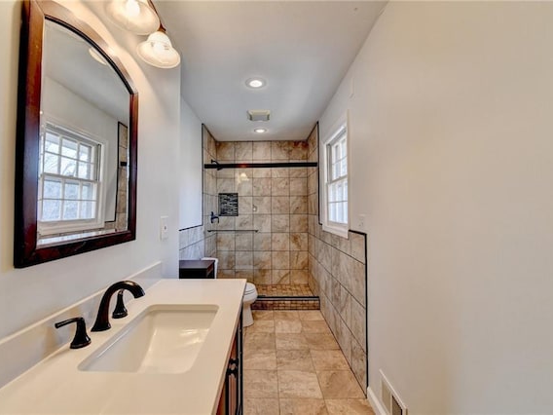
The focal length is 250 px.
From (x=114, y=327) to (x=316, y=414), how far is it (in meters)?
1.43

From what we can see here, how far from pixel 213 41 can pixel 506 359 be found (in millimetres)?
2090

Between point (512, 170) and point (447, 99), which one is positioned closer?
point (512, 170)

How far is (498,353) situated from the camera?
76 cm

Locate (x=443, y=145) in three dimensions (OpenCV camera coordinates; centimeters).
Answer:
(65, -24, 98)

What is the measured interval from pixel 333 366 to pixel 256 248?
2157mm

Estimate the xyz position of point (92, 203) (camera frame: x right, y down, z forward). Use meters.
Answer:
(-0.71, -0.02, 0.93)

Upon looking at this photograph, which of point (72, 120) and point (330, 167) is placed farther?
point (330, 167)

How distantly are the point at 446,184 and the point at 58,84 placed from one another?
137 centimetres

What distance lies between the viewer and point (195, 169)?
2874 mm

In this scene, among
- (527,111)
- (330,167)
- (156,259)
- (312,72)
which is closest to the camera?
(527,111)

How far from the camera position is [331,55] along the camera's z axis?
1814 millimetres

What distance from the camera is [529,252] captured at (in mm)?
672

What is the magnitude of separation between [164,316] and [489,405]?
1.20 m

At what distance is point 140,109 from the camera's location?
126 cm

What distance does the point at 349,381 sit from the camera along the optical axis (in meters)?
1.90

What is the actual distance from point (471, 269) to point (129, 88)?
158 centimetres

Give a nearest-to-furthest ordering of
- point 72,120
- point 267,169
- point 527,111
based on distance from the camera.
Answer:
point 527,111, point 72,120, point 267,169

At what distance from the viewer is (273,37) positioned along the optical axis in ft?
5.28

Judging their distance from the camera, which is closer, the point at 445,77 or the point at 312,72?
the point at 445,77

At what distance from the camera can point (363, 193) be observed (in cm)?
176

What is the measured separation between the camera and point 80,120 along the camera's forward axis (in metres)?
0.86

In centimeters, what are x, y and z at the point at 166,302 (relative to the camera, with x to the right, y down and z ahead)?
(-49, 42, 109)
